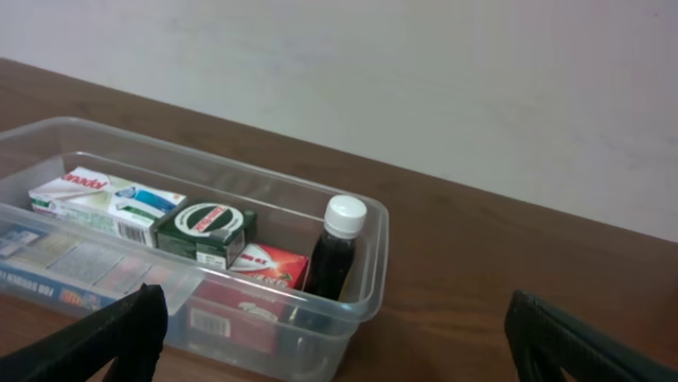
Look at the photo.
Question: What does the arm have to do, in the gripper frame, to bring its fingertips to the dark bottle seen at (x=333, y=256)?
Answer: The fingertips will meet the dark bottle seen at (x=333, y=256) after a gripper-frame move of 0.3 cm left, 8.2 cm down and 14.3 cm forward.

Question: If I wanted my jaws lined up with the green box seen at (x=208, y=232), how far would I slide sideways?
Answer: 10.4 cm left to line up with the green box seen at (x=208, y=232).

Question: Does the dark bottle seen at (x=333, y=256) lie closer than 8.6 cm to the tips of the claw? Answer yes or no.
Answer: no

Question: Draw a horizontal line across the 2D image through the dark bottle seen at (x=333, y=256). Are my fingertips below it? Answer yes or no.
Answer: Yes.

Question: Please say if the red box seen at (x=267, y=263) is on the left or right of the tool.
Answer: I'm going with left.

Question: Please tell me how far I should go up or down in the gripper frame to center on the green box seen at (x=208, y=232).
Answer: The up/down offset of the green box seen at (x=208, y=232) from the tool axis, in the gripper's frame, is 7.6 cm down.

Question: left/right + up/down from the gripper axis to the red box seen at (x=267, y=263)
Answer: The sideways and vertical offset from the gripper's axis to the red box seen at (x=267, y=263) is 5.9 cm left and 10.7 cm down.

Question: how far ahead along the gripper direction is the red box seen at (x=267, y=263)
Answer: Close to 16.7 cm.

